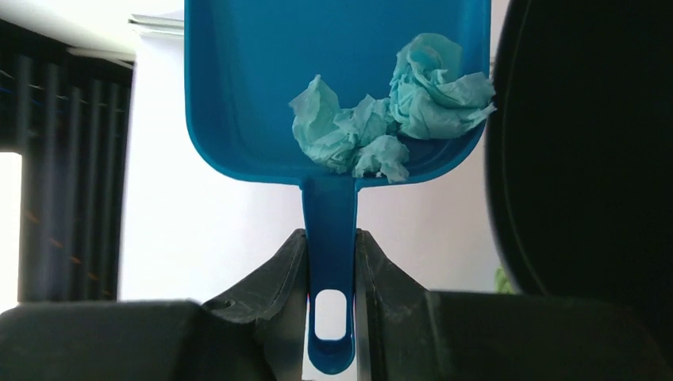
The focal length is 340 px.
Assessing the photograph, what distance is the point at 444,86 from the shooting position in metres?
0.128

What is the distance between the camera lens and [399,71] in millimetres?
137

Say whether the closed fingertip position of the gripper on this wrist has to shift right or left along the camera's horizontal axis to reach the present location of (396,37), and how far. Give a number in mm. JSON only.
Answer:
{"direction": "right", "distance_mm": 32}

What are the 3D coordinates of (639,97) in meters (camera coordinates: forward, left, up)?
(0.192, -0.175, 0.052)

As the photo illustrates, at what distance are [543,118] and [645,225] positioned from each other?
0.077m

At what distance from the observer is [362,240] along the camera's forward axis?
0.117 m

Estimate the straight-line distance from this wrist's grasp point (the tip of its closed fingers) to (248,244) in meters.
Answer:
0.744

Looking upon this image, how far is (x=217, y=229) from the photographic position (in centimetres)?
85.9

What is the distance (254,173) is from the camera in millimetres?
131

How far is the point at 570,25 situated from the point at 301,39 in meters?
0.166

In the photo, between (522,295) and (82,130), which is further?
(82,130)

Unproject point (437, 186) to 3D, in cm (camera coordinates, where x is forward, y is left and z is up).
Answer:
(79.3, -24.4, 0.4)

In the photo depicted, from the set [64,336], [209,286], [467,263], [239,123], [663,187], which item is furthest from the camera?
[209,286]

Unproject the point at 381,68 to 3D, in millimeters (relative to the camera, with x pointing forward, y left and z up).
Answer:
(142, -20, 50)

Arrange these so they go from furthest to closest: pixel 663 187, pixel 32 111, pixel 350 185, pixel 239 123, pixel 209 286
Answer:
pixel 32 111
pixel 209 286
pixel 663 187
pixel 239 123
pixel 350 185

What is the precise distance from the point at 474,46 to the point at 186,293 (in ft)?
3.053

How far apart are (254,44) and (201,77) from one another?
0.088 feet

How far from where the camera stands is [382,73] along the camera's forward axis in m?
0.143

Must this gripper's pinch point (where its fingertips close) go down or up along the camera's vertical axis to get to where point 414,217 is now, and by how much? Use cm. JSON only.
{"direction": "down", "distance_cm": 4.9}

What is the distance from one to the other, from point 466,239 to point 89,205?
1.893m

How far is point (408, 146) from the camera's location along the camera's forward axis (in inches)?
5.56

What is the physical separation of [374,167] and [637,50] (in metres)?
0.183

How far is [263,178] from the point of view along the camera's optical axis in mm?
129

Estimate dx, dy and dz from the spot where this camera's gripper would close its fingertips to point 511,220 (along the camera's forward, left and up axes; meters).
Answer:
(0.034, -0.102, 0.001)

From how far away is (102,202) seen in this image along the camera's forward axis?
1824 mm

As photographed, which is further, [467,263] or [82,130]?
[82,130]

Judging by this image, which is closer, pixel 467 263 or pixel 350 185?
pixel 350 185
